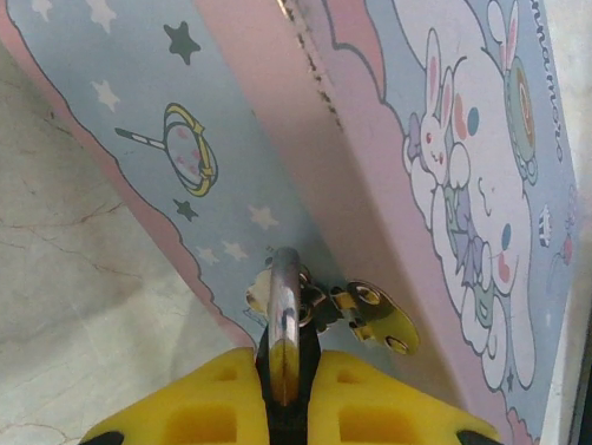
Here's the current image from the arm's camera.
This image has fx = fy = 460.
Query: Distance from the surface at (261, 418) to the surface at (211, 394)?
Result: 1.0 centimeters
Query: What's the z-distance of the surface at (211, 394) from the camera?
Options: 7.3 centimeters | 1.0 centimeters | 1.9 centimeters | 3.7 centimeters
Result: 7.3 centimeters
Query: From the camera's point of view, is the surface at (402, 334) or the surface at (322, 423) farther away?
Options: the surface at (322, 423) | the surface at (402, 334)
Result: the surface at (402, 334)
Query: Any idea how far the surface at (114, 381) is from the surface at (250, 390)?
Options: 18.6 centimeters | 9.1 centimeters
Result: 9.1 centimeters
